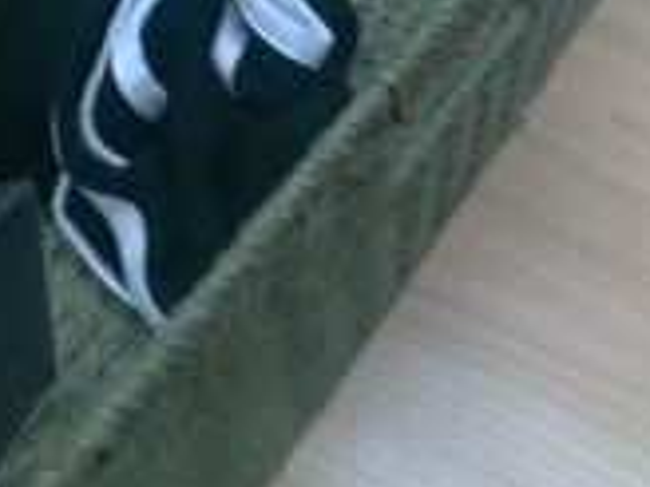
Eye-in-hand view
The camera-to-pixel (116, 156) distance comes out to 25.8 cm.
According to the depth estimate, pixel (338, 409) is 27.0 cm from the camera.
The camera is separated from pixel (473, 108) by 25.1 cm.
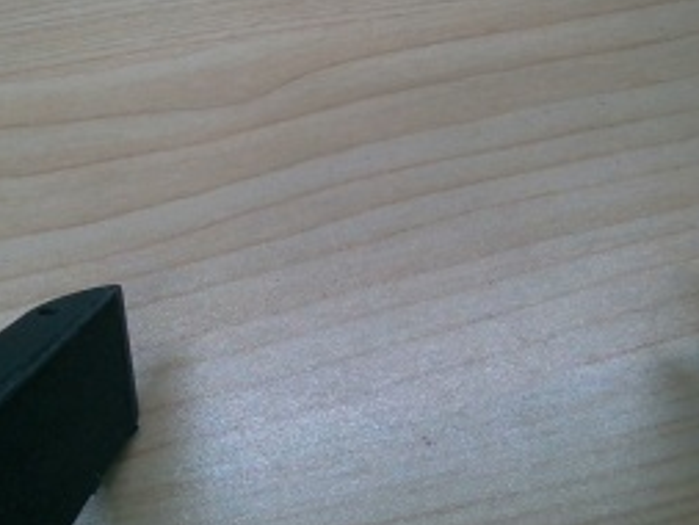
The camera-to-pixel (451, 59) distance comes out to 13.6 cm.
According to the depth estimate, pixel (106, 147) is 12.5 cm from the camera.
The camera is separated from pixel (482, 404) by 10.0 cm.
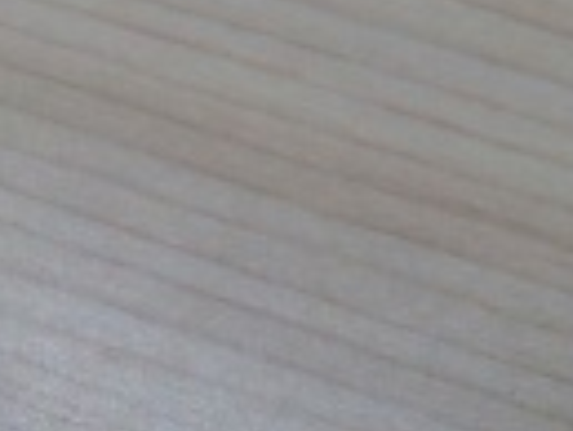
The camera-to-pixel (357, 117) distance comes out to 12.1 cm.
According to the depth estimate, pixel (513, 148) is 12.2 cm from the camera.
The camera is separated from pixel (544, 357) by 10.9 cm.
